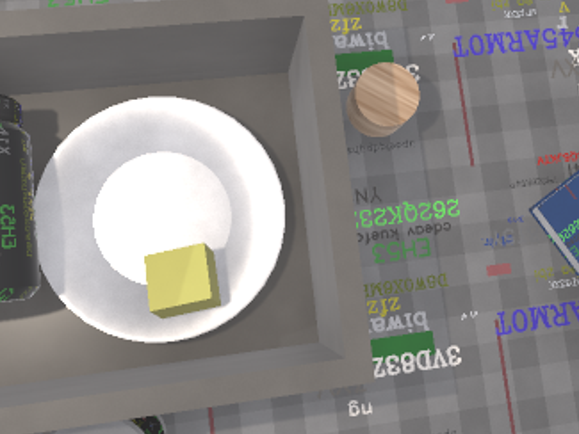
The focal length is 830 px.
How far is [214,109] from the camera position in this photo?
1.686 ft

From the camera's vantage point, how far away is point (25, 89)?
512 millimetres

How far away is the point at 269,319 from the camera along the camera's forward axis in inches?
20.59

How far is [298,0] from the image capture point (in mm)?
420

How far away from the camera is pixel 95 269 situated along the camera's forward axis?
1.672 feet
